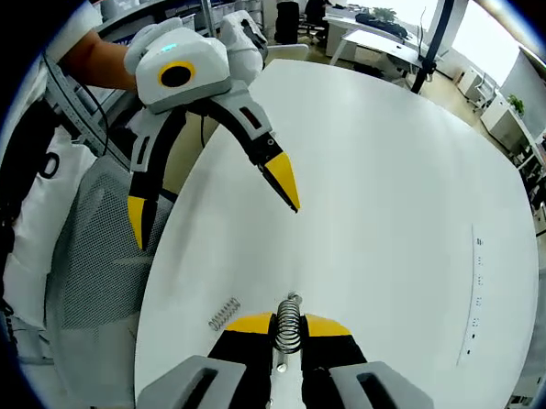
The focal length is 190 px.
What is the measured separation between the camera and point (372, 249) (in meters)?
0.25

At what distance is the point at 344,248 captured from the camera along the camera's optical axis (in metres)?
0.25

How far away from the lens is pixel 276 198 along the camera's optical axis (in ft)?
0.95

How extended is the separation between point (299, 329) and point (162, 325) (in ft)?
0.80

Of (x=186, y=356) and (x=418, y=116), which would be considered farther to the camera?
(x=418, y=116)

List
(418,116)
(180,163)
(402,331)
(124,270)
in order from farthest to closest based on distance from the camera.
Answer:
(180,163)
(418,116)
(124,270)
(402,331)

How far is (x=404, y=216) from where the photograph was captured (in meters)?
0.26

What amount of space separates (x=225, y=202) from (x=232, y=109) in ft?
0.54

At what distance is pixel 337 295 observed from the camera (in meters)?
0.22

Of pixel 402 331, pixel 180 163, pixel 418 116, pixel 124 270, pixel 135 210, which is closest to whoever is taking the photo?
pixel 135 210

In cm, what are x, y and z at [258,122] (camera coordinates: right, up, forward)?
(-1.3, 7.0, 15.4)

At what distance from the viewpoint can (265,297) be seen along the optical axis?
23.0 centimetres

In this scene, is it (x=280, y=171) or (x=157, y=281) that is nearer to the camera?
(x=280, y=171)

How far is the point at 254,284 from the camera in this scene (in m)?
0.24

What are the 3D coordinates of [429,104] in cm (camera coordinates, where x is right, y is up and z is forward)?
(49.7, 34.7, 41.6)

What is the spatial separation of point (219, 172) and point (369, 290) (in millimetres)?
292

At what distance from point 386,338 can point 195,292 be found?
27.9 cm

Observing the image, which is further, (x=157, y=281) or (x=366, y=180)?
(x=366, y=180)

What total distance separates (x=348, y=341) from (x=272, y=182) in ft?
0.43

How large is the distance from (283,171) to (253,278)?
15.3 centimetres

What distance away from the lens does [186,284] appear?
0.790 ft

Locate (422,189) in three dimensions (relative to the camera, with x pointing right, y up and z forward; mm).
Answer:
(276, 35, 284)

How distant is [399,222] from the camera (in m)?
0.26
